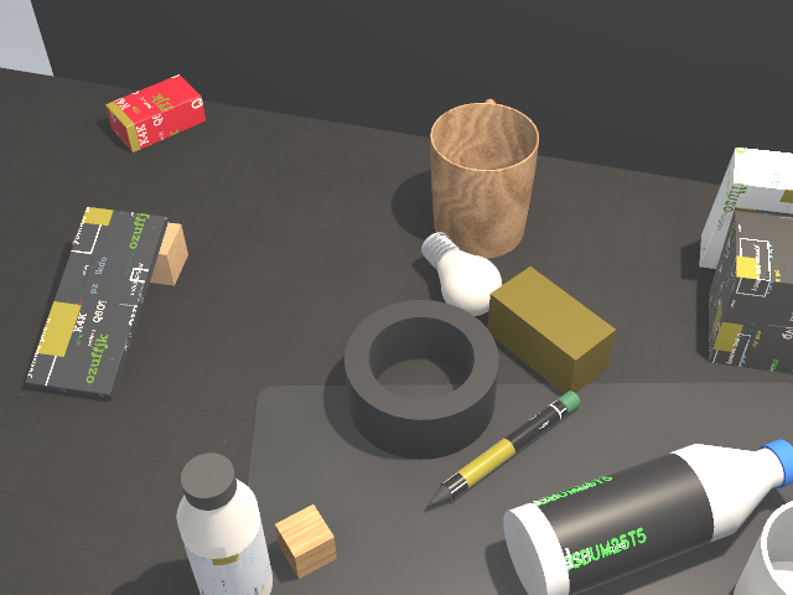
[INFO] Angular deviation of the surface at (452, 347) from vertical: 0°
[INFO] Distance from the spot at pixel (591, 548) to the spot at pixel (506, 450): 0.117 m
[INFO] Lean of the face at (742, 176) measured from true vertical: 73°
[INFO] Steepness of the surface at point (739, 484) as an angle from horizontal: 39°
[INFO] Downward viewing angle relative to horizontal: 47°
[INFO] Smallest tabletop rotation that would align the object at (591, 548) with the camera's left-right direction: 21°
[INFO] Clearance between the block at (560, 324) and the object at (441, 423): 0.027 m
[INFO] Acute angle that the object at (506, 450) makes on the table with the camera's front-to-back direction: 52°
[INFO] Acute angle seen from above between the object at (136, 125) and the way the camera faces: 54°
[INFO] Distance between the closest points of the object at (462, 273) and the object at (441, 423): 0.022 m
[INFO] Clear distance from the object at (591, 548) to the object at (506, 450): 0.046 m
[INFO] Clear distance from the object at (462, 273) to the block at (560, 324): 0.005 m
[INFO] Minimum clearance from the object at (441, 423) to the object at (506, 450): 0.015 m
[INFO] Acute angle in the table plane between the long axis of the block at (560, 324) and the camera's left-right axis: 49°
